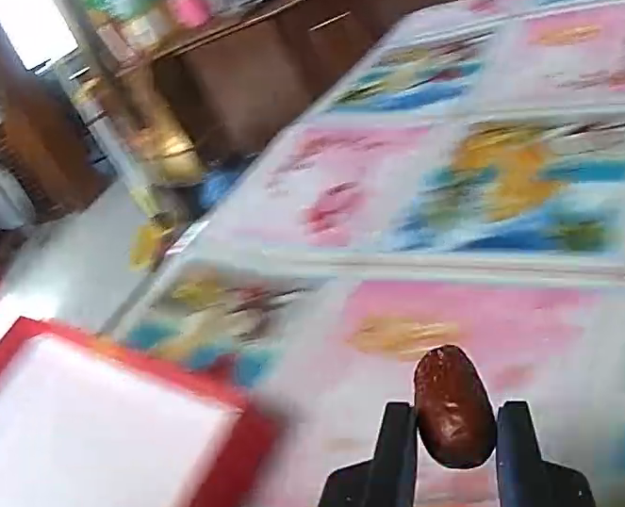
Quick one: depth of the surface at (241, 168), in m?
Approximately 1.687 m.
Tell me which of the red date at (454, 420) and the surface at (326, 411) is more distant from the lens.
The surface at (326, 411).
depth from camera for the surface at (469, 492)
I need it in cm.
Approximately 17.6 cm.
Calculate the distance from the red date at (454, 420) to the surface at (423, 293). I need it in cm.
Approximately 15.3 cm.
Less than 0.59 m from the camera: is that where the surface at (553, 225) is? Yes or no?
Yes.
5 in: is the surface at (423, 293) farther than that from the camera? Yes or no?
Yes.
